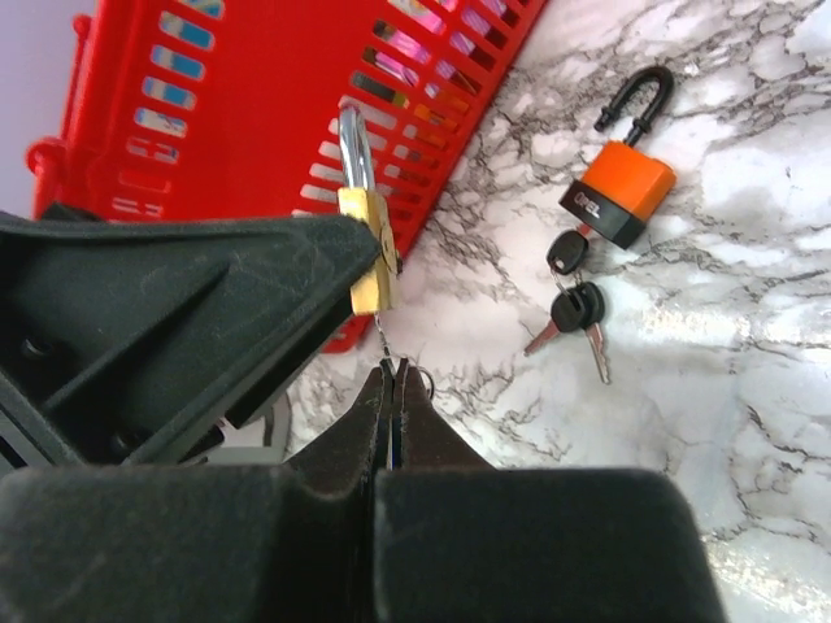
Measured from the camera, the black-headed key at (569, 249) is 27 cm away.
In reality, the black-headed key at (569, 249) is 2 cm wide.
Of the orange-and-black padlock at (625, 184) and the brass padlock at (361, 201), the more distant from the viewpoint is the orange-and-black padlock.
